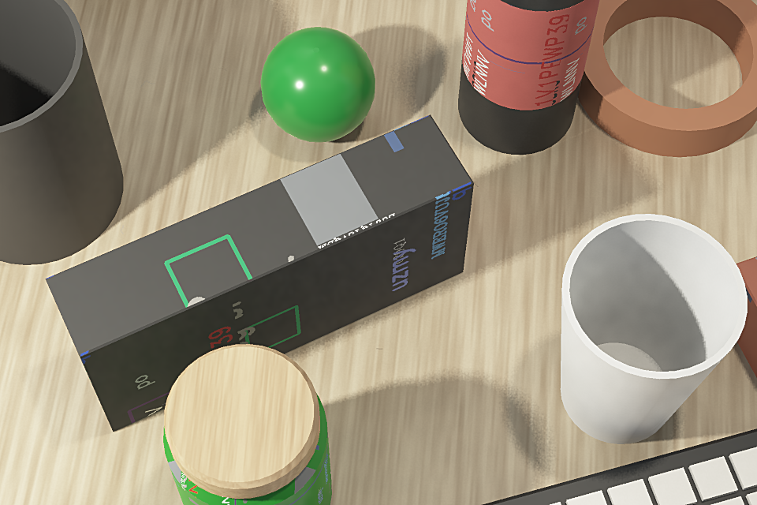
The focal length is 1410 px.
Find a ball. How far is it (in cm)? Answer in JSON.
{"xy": [318, 84], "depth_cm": 66.8}
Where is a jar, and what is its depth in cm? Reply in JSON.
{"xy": [247, 431], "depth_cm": 53.6}
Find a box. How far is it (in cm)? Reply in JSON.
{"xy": [269, 266], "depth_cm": 58.5}
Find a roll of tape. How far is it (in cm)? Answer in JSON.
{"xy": [664, 121], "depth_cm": 69.2}
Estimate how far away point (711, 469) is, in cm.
61.3
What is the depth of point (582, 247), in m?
0.572
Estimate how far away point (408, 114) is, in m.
0.722
